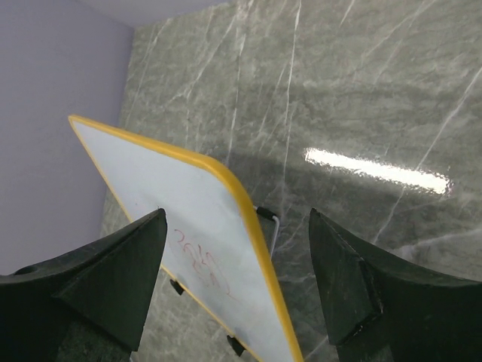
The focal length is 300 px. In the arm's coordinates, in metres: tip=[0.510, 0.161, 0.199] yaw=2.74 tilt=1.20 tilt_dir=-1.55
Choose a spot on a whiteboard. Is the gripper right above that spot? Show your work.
Whiteboard: at (216, 256)
Spot straight below the gripper: (244, 216)
Error right in the image ≈ -0.076 m
Error up in the image ≈ -0.029 m
Image right, in the arm's axes = (cos(yaw), sin(yaw)) = (cos(2.74), sin(2.74)) = (-0.920, 0.391)
Image up, in the arm's axes = (-sin(yaw), cos(yaw)) = (-0.391, -0.920)
Move = error right · image right + error up · image up = -0.076 · (-0.920, 0.391) + (-0.029) · (-0.391, -0.920) = (0.081, -0.003) m
Goal = tip + move = (0.510, 0.161) + (0.081, -0.003) = (0.591, 0.158) m
Length of the move = √(0.081² + (-0.003)²) = 0.081 m
Lined up (within 0.02 m)? 0.081 ≥ 0.02, so no
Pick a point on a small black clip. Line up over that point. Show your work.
Small black clip: at (176, 286)
Spot straight below the gripper: (244, 216)
Error right in the image ≈ -0.315 m
Error up in the image ≈ -0.102 m
Image right, in the arm's axes = (cos(yaw), sin(yaw)) = (cos(2.74), sin(2.74)) = (-0.920, 0.391)
Image up, in the arm's axes = (-sin(yaw), cos(yaw)) = (-0.391, -0.920)
Move = error right · image right + error up · image up = -0.315 · (-0.920, 0.391) + (-0.102) · (-0.391, -0.920) = (0.330, -0.029) m
Goal = tip + move = (0.510, 0.161) + (0.330, -0.029) = (0.840, 0.132) m
Length of the move = √(0.330² + (-0.029)²) = 0.331 m
Already lined up (within 0.02 m)? 0.331 ≥ 0.02, so no
